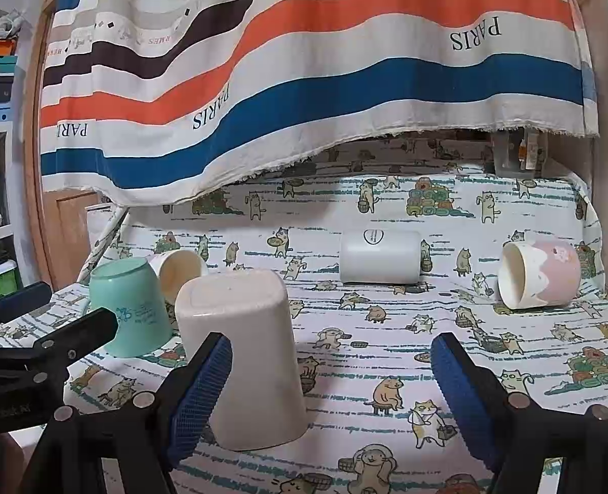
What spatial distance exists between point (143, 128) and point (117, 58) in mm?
203

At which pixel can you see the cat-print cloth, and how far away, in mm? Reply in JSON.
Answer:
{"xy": [561, 398], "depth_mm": 159}

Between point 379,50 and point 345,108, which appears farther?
point 345,108

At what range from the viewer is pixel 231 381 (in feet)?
0.52

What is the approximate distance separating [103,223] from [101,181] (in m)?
0.11

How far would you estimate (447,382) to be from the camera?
0.09 meters

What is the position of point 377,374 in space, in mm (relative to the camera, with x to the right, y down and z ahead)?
(59, 105, 238)

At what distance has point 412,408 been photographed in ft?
0.63

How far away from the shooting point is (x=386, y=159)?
1.969 ft

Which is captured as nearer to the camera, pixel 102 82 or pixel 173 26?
pixel 102 82

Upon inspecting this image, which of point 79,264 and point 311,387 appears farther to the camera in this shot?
point 79,264

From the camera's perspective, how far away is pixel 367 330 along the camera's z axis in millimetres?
316

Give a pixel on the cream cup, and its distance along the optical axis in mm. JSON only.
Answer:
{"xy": [243, 360], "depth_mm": 156}

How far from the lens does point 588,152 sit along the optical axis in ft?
1.14

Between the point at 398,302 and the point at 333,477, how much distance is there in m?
0.26

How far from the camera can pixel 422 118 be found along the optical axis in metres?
0.39

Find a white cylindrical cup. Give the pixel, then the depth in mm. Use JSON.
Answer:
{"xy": [379, 255], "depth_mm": 405}

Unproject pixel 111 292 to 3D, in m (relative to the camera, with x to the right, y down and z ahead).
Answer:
(-0.194, 0.044, 0.267)

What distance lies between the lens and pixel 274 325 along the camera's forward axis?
159 mm

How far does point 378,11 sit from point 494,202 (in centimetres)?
34.7
